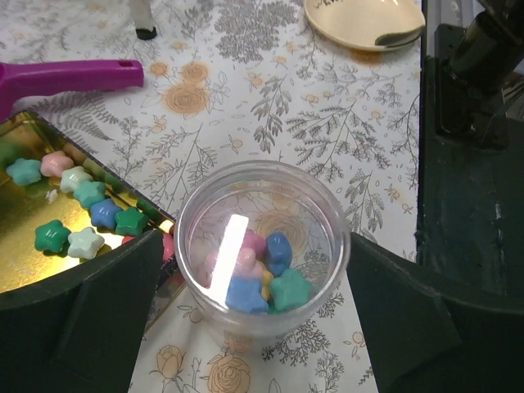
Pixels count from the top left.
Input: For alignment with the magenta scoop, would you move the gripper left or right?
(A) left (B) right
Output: A
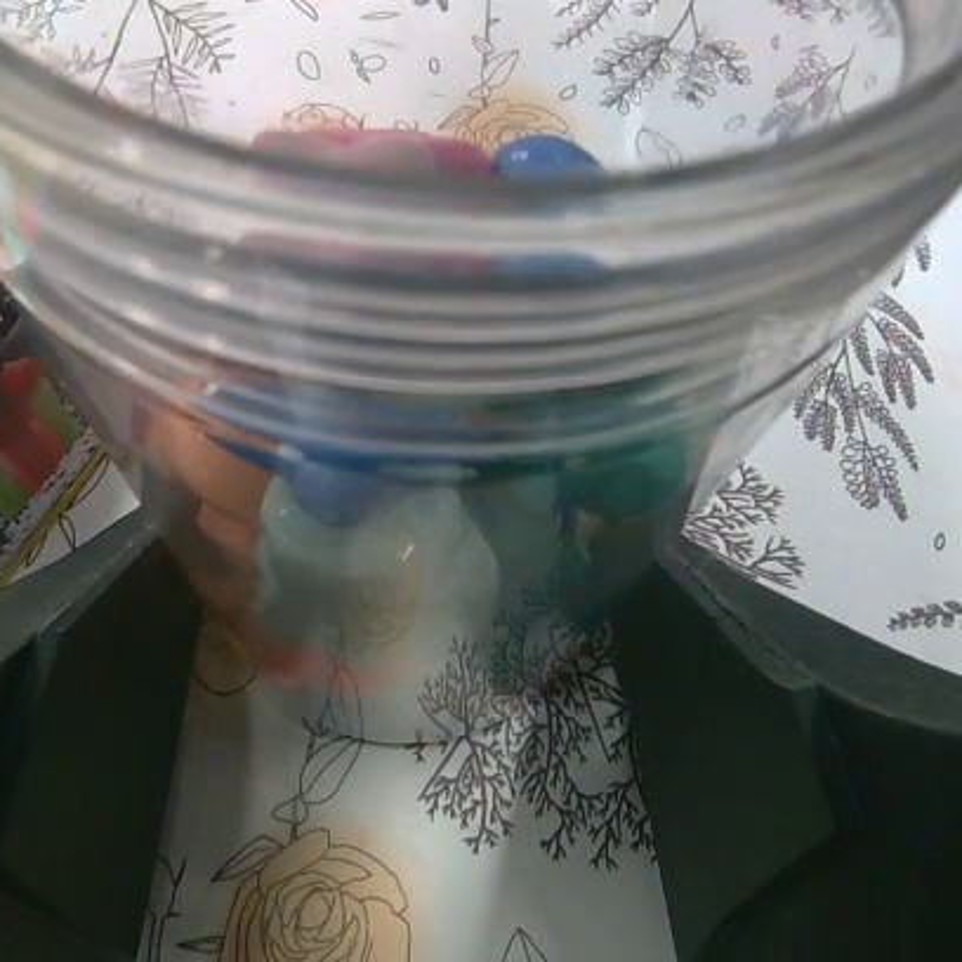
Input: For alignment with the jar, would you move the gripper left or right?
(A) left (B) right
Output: B
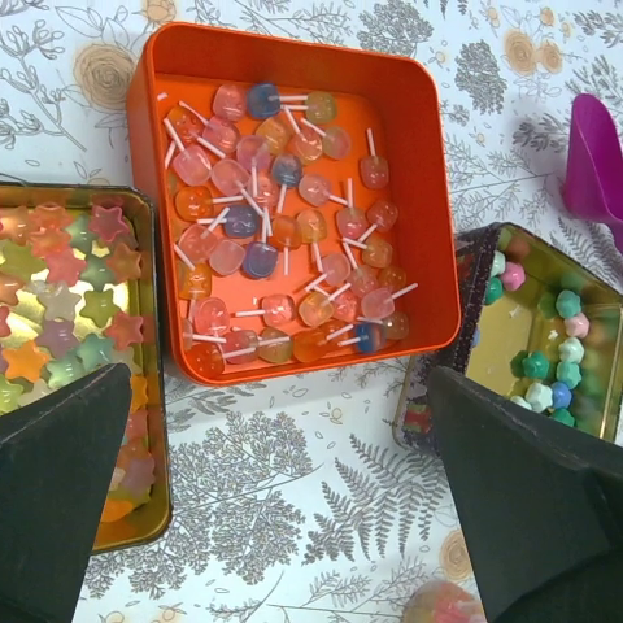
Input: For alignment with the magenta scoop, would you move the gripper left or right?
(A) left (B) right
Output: B
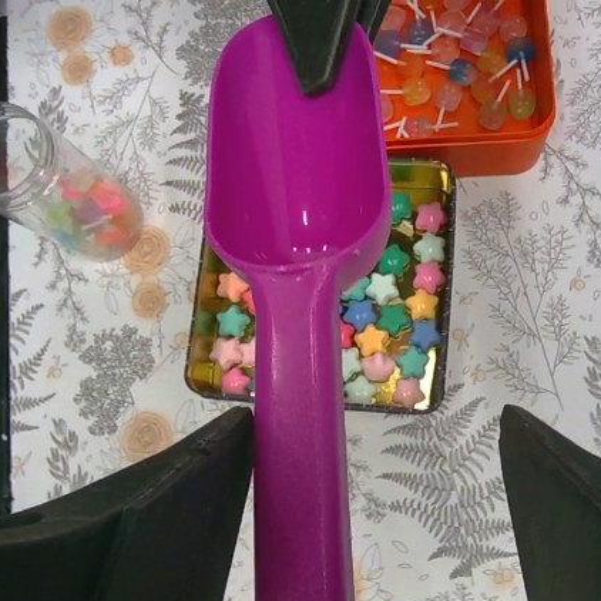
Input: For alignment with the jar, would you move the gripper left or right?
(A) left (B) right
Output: A
